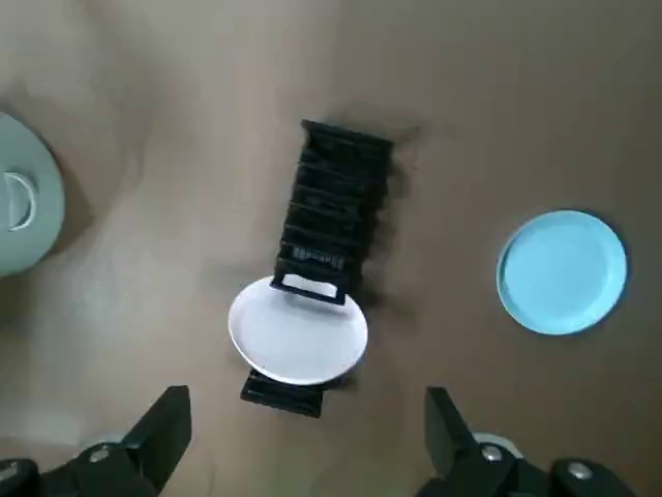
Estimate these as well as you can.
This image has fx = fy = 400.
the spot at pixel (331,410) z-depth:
66 cm
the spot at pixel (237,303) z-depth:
54 cm
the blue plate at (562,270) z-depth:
60 cm
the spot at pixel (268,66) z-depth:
57 cm
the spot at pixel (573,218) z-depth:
58 cm
